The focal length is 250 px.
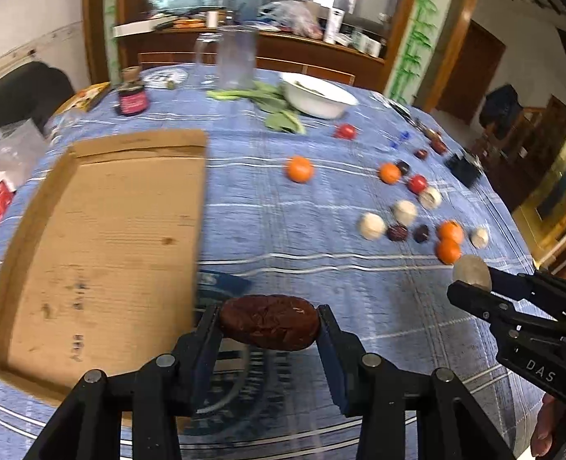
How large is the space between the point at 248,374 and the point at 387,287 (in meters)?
0.16

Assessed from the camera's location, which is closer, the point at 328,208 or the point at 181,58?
the point at 328,208

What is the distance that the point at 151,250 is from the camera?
0.688ft

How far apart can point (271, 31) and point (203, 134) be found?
0.82 m

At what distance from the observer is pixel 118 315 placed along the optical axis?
16.5cm

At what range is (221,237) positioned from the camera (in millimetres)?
237

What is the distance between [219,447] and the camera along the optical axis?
0.12 meters

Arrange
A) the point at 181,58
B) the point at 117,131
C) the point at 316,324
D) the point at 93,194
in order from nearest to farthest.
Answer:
1. the point at 316,324
2. the point at 93,194
3. the point at 117,131
4. the point at 181,58

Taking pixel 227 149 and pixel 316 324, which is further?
pixel 227 149

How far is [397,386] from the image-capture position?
0.06 metres

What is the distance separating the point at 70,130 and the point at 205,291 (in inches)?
15.77

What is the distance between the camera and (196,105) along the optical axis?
15.99 inches

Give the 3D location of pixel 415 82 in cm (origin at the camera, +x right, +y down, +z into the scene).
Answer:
(64.8, -72.2, 95.6)

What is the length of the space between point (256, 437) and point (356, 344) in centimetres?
12.0

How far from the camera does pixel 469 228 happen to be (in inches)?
13.12

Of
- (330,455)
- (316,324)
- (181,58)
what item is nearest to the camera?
(316,324)

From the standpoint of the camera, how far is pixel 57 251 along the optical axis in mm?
183

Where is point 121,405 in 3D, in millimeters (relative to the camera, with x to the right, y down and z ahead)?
(-52, 57, 55)

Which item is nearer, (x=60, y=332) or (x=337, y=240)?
(x=60, y=332)

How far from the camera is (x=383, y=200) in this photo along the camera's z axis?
0.32m

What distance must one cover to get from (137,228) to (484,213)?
555mm

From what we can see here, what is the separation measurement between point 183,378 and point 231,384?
11.0 centimetres

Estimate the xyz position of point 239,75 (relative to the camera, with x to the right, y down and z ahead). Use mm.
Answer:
(-80, -303, 423)
